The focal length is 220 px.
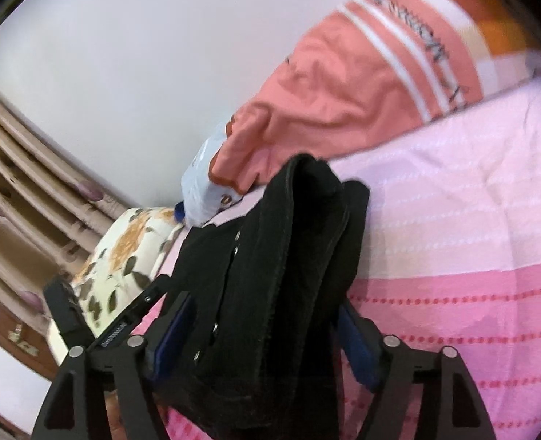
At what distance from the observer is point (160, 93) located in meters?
0.41

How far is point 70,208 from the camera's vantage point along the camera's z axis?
22.84 inches

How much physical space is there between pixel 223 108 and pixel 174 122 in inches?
5.37

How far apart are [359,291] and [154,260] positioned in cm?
40.7

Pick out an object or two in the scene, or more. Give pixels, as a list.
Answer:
- pants [263, 293]

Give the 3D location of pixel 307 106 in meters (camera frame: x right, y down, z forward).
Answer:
(0.037, -0.110, 0.196)

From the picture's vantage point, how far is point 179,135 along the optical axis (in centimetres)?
49.9

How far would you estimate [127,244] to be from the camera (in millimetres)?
453

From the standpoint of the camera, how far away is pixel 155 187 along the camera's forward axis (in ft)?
2.13

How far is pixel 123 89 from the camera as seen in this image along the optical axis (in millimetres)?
402

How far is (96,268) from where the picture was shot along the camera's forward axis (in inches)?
18.13

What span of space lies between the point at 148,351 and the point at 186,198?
1.172 feet

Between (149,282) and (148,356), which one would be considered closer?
(148,356)

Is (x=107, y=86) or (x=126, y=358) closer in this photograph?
(x=126, y=358)

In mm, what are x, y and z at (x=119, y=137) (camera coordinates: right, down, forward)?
(-438, -252, 518)

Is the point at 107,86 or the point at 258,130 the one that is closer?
the point at 258,130

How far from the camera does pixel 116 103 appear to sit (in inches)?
17.05

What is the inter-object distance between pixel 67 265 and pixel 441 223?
950 mm
